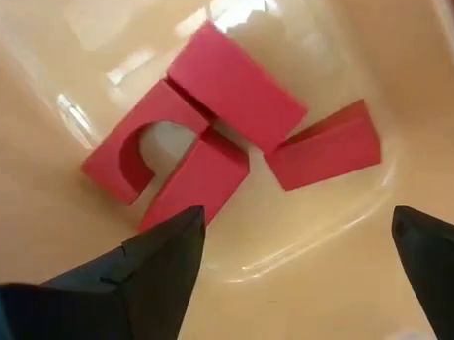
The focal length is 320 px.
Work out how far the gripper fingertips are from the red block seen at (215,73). 7.3 centimetres
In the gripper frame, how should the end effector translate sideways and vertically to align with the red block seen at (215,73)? left by 3.5 centimetres / up by 4.6 centimetres
